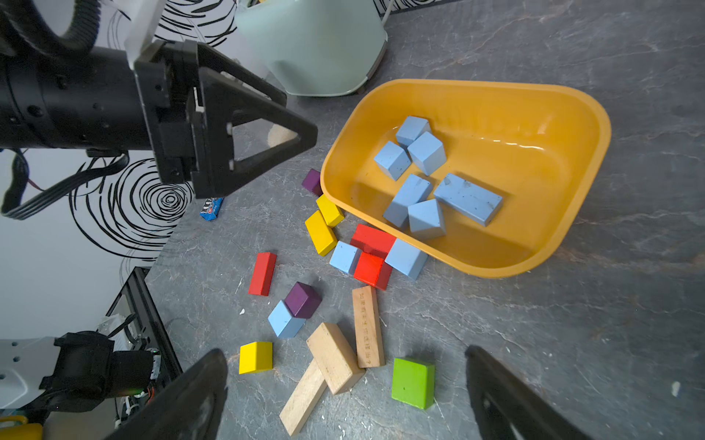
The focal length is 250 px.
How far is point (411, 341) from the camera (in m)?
0.249
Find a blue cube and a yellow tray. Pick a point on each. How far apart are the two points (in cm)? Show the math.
Blue cube: pixel (461, 194), depth ≈ 25.7 cm
Yellow tray: pixel (525, 136), depth ≈ 25.1 cm
Offset in the image plane ≈ 8.3 cm
Depth offset = 25.7 - 25.1 = 0.6 cm
Distance = √(offset in the image plane² + depth offset²) = √(8.3² + 0.6²) = 8.3 cm
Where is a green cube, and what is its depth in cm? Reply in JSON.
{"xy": [415, 374], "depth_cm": 21.0}
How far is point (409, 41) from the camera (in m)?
0.416
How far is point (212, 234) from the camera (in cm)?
51.7
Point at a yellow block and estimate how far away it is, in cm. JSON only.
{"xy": [255, 353], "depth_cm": 30.6}
